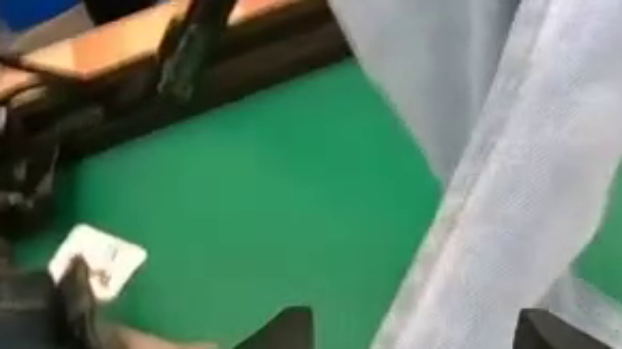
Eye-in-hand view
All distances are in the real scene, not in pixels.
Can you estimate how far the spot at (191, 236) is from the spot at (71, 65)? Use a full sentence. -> The distance of the spot at (71, 65) from the spot at (191, 236) is about 21.7 cm.
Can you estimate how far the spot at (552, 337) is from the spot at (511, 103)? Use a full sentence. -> The distance of the spot at (511, 103) from the spot at (552, 337) is about 6.1 cm.
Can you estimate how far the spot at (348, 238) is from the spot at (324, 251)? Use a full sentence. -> The distance of the spot at (324, 251) from the spot at (348, 238) is about 1.4 cm.
